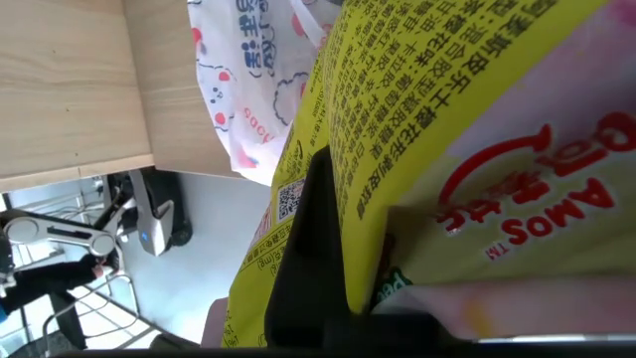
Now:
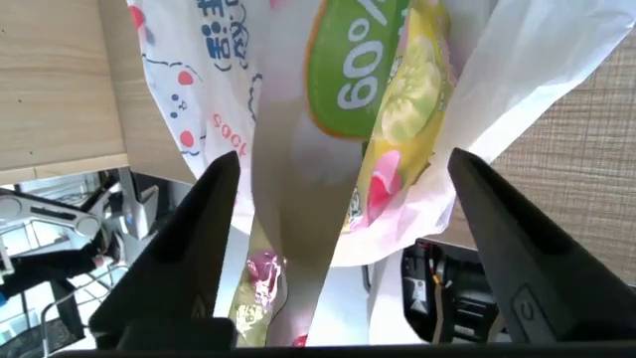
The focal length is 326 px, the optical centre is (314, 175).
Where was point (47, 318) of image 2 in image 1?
[48, 331]
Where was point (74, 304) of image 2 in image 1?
[75, 316]
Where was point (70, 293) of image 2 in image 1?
[70, 305]
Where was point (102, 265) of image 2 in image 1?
[102, 275]
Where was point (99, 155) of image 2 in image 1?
[130, 156]
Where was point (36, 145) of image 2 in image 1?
[80, 148]
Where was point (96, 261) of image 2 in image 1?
[96, 271]
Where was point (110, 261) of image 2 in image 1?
[110, 270]
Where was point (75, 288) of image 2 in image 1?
[75, 299]
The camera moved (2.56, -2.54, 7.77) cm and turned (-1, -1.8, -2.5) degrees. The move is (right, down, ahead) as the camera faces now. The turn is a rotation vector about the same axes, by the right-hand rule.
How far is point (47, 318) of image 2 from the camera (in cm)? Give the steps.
Match in image 1: (48, 331)
Lens distortion: small
With the camera's turn undone = (48, 331) rotated by (1, 1.8, 2.5) degrees = (60, 309)
Shift in x = 60 - 47 = 13 px
Pixels from centre = 60 - 314 = -254 px
Depth = (focal length * move right - pixels from centre * move ahead) / shift = (326 * 2.56 - (-254) * 7.77) / 13 = (834.56 - (-1973.58)) / 13 = 2808.14 / 13 = 216.0 cm
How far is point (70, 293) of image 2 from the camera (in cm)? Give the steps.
Match in image 1: (70, 305)
Lens distortion: small
With the camera's turn undone = (70, 305) rotated by (1, 1.8, 2.5) degrees = (82, 285)
Shift in x = 82 - 70 = 12 px
Pixels from centre = 82 - 314 = -232 px
Depth = (focal length * move right - pixels from centre * move ahead) / shift = (326 * 2.56 - (-232) * 7.77) / 12 = (834.56 - (-1802.64)) / 12 = 2637.2 / 12 = 219.8 cm
